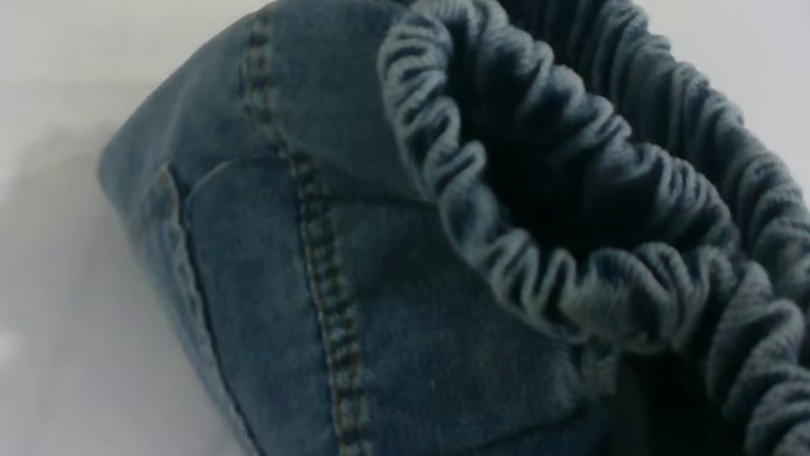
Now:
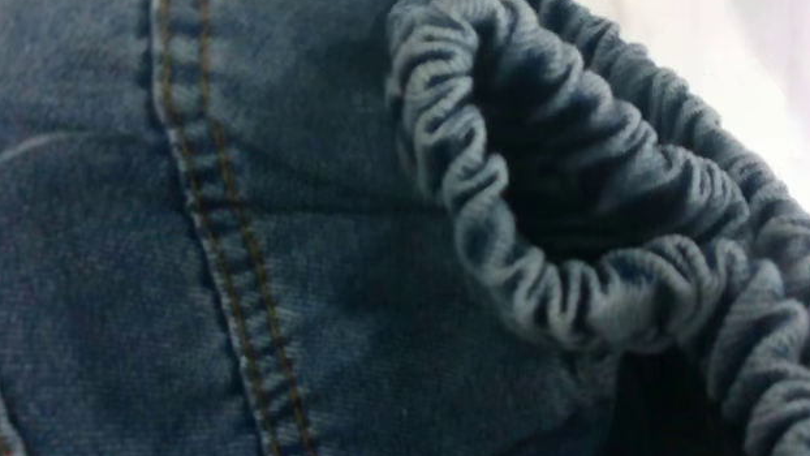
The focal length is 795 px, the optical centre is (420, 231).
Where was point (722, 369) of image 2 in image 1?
on the gripper
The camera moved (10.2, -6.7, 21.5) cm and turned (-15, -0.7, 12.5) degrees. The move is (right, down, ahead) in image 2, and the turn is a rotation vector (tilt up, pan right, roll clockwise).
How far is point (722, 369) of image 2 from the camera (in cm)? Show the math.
Same point in image 1: it moves with the camera, so can't triangulate
Depth by eye: about 10.6 cm
